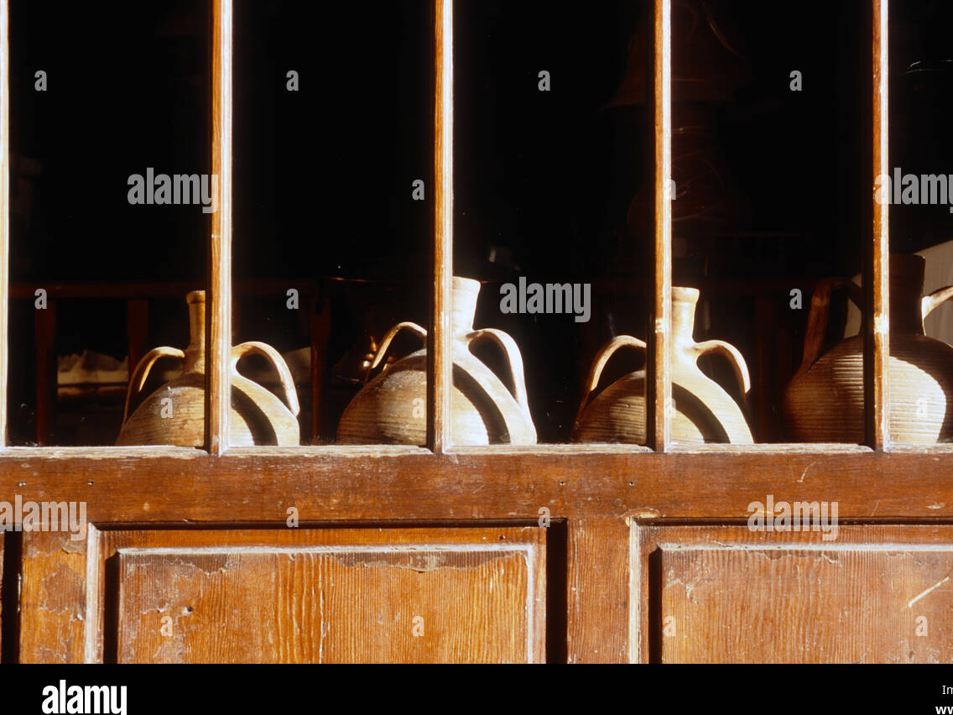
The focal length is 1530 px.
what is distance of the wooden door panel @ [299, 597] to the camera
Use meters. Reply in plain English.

1.76 meters from the camera.

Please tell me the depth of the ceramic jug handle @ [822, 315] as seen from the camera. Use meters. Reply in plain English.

I'd say 1.96 meters.

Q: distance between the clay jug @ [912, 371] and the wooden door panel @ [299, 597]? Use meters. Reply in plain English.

That's roughly 0.77 meters.

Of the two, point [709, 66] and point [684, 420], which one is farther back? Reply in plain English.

Probably point [709, 66].

